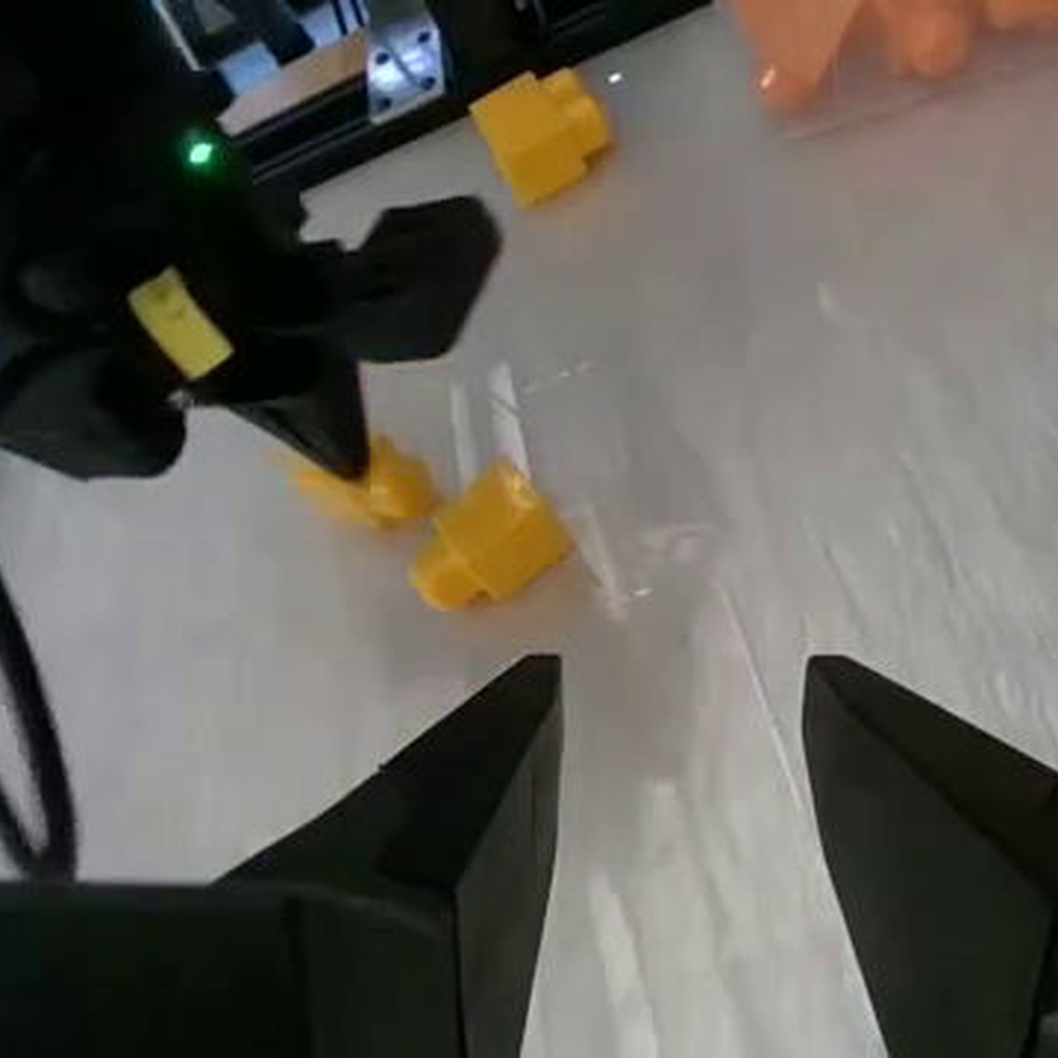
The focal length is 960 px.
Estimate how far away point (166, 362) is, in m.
0.247
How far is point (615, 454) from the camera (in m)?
0.384
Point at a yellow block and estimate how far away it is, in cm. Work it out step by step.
Position in the image: (504, 542)
Opposite edges: (421, 596), (543, 498)
Apparent span = sqrt((543 - 421)**2 + (596 - 498)**2) = 156 px
True span ~ 5.7 cm
Distance from the camera = focal length * true span / apparent span = 960 * 5.7 / 156 = 35.1 cm
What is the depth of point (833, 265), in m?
0.394
